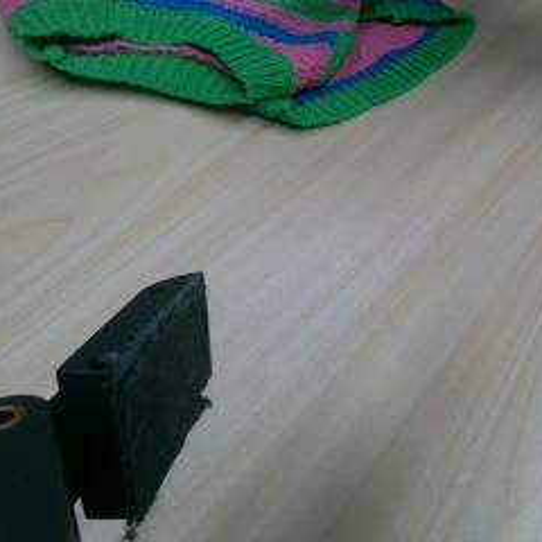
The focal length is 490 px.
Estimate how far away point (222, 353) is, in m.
0.151
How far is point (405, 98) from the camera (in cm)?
23.9
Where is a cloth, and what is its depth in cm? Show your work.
Pixel: (301, 62)
Edge pixels: (50, 63), (443, 63)
Size in the image = 443 − 50 = 393 px
Actual size ≈ 18.6 cm
Distance from the camera = focal length × actual size / size in the image = 490 × 18.6 / 393 = 23.2 cm
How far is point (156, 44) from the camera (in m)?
0.215
